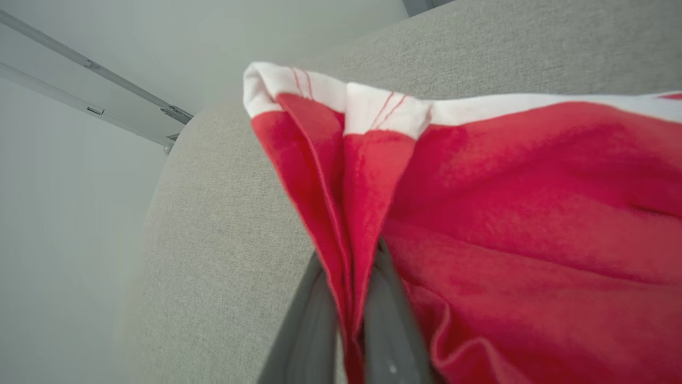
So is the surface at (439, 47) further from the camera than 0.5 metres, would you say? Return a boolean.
False

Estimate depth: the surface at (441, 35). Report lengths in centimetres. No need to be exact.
Approx. 23 centimetres

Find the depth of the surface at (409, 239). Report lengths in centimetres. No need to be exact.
Approx. 14 centimetres

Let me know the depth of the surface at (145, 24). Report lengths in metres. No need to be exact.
Approx. 0.68 metres

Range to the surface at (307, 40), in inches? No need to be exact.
Approx. 24 inches

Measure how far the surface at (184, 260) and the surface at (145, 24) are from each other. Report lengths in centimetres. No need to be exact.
Approx. 73 centimetres

